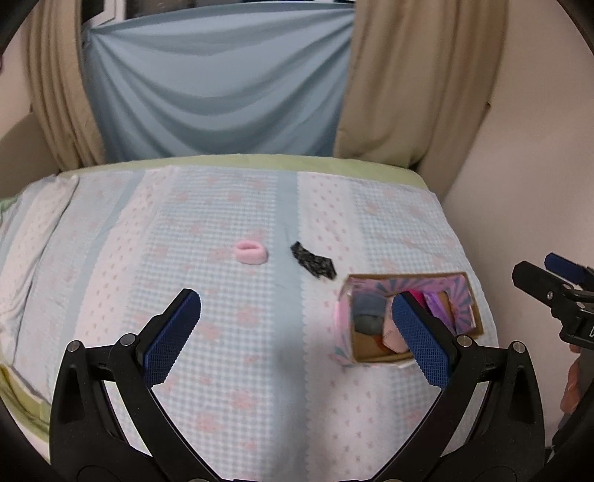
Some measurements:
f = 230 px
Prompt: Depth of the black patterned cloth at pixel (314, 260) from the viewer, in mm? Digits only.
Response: 538

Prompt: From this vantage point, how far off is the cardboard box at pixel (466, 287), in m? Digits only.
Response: 0.402

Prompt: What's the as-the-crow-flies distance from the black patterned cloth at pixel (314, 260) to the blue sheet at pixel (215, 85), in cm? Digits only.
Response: 77.8

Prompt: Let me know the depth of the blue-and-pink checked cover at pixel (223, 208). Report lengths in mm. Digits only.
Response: 667

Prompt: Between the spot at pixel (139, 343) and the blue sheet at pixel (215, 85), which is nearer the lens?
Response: spot at pixel (139, 343)

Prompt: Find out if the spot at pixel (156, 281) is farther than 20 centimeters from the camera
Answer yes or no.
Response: yes

